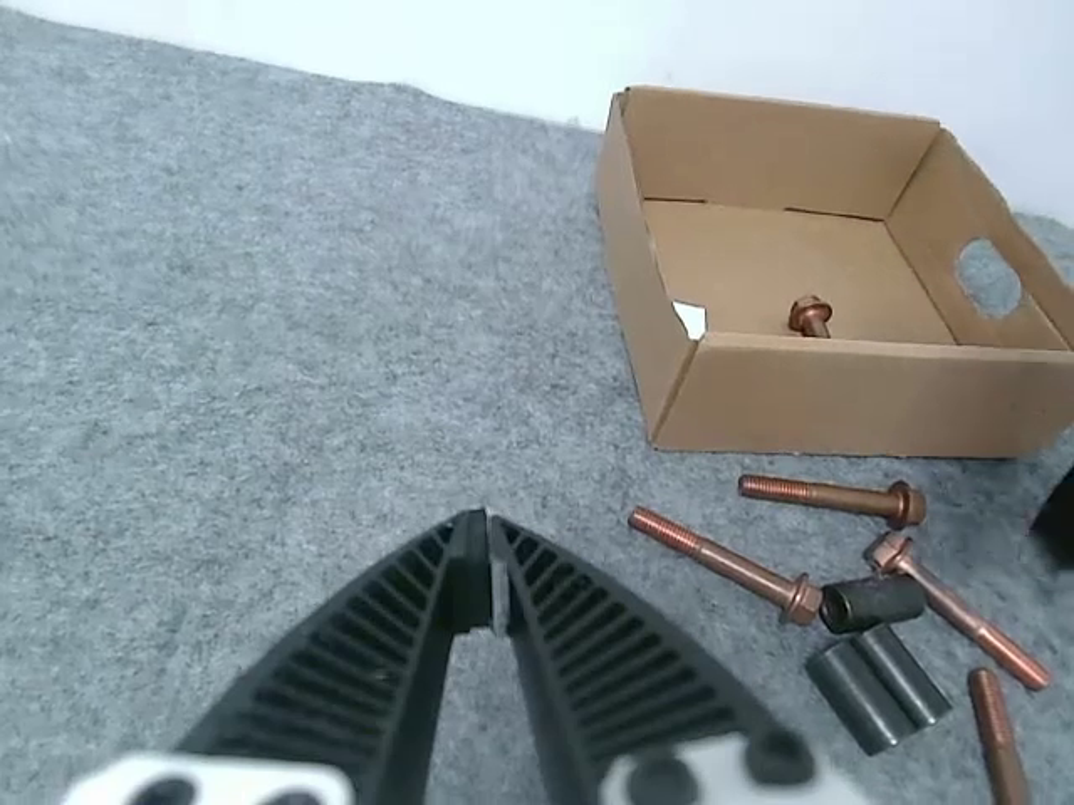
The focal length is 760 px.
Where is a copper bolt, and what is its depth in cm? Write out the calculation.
Position in the image: (796, 596)
Opposite edges: (650, 510), (817, 610)
Size in the image = sqrt((817 - 650)**2 + (610 - 510)**2) = 195 px
Physical size ~ 6.8 cm
Depth = focal length * physical size / size in the image = 760 * 6.8 / 195 = 26.5 cm
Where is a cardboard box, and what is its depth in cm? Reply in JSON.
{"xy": [744, 205], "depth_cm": 44.9}
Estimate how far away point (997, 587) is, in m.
0.308
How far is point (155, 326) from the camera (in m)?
0.319
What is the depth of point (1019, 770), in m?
0.252
